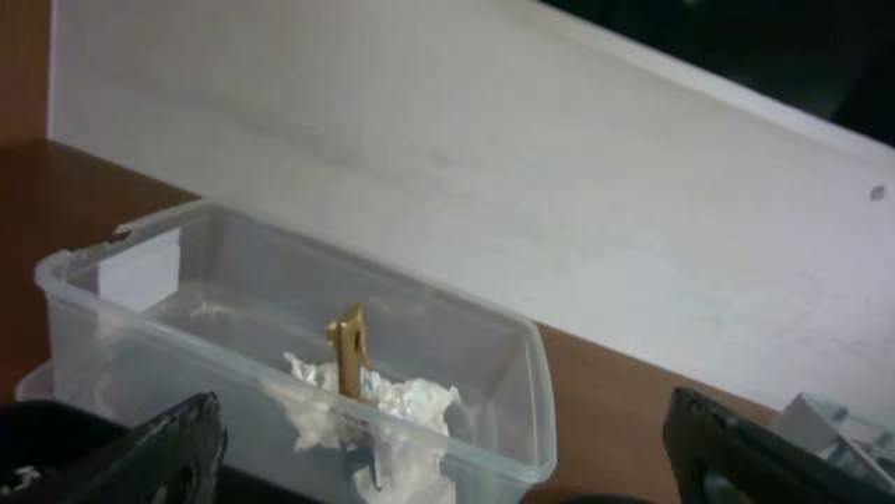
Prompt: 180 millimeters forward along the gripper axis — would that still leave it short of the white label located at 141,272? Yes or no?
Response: yes

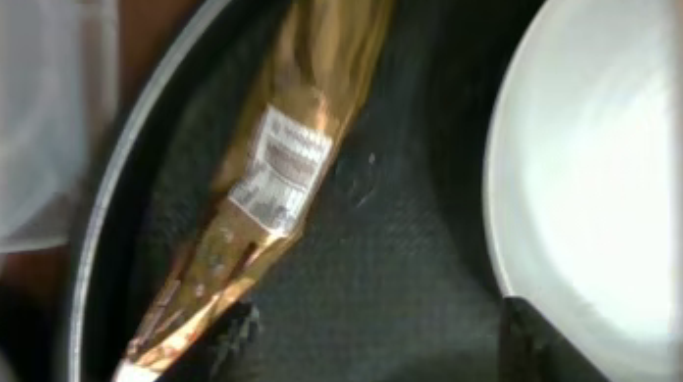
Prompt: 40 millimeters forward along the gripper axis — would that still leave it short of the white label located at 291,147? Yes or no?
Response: yes

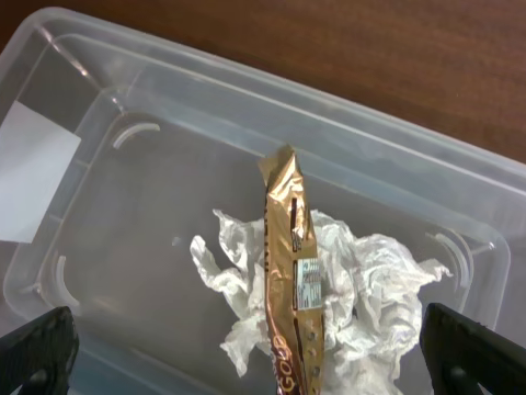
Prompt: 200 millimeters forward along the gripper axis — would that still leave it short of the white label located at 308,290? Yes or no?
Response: no

